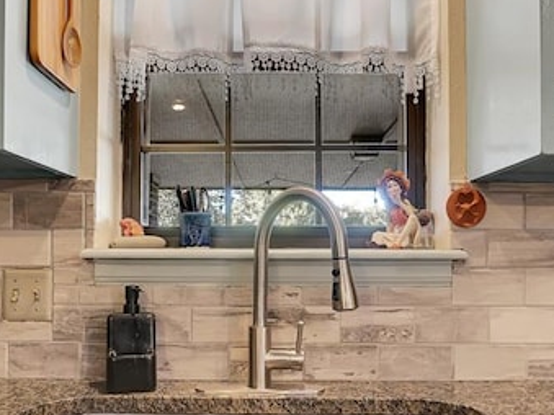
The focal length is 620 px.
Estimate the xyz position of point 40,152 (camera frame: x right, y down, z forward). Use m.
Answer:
(-0.44, -0.10, 1.17)

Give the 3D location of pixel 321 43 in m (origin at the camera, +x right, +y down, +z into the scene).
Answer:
(0.10, -0.36, 1.40)

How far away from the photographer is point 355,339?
1299 mm

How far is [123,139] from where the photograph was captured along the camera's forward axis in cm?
154

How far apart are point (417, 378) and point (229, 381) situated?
1.31ft

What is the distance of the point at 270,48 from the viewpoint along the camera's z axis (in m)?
1.41

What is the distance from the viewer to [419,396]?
3.77ft

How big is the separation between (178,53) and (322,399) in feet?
2.67

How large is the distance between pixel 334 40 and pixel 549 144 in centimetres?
57

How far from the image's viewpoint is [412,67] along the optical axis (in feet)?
4.64

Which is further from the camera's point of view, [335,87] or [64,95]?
[335,87]

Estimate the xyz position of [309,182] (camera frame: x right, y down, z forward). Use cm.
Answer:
(8, -6, 155)

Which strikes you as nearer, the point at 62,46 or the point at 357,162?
the point at 62,46

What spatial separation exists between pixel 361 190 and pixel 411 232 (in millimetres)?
220

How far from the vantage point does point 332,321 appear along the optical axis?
1303 millimetres

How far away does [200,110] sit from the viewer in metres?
1.58

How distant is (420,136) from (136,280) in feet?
2.50

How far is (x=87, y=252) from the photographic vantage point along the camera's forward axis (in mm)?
1302

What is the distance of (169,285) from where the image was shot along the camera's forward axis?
1.32m

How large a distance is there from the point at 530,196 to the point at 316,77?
593 millimetres

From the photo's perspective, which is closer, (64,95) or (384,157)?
(64,95)
